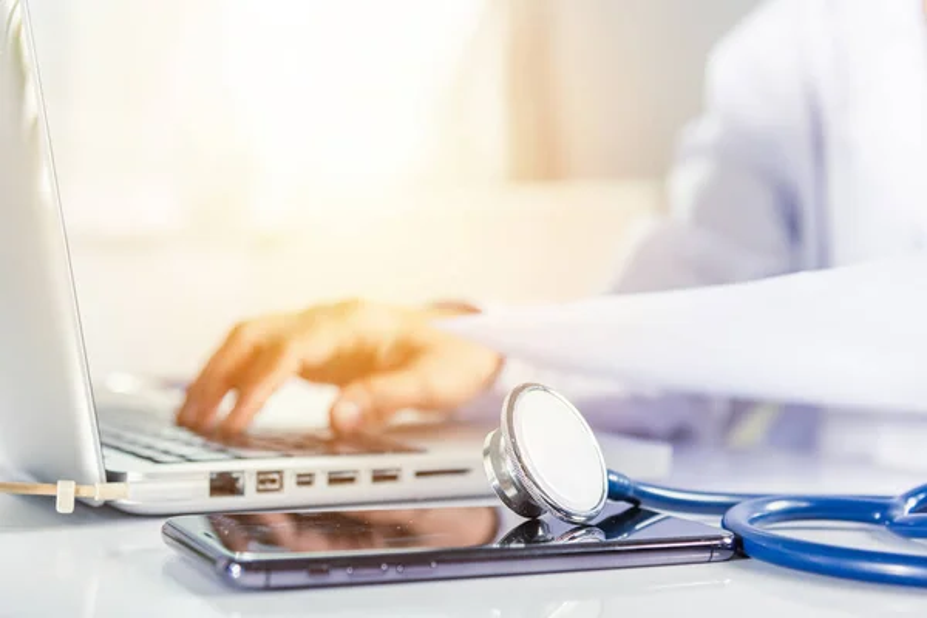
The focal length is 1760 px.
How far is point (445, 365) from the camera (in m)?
0.766
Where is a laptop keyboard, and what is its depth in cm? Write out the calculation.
Pixel: (234, 447)
Endpoints: (101, 438), (419, 450)
Size in the image = √((419 − 101)² + (450 − 438)²) = 318 px
True size ≈ 11.4 cm
Distance = focal length × true size / size in the image = 1760 × 11.4 / 318 = 63.1 cm
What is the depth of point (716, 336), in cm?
67.6
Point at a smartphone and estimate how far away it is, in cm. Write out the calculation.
Pixel: (431, 544)
Endpoints: (172, 544), (733, 539)
Size in the image = √((733 − 172)² + (544 − 539)²) = 561 px
True size ≈ 15.0 cm
Distance = focal length × true size / size in the image = 1760 × 15.0 / 561 = 47.1 cm
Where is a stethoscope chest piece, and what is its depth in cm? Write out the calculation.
Pixel: (546, 458)
Endpoints: (509, 394), (584, 522)
Size in the image = √((584 − 509)² + (522 − 394)²) = 148 px
True size ≈ 4.2 cm
Distance = focal length × true size / size in the image = 1760 × 4.2 / 148 = 49.9 cm
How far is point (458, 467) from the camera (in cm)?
58.4
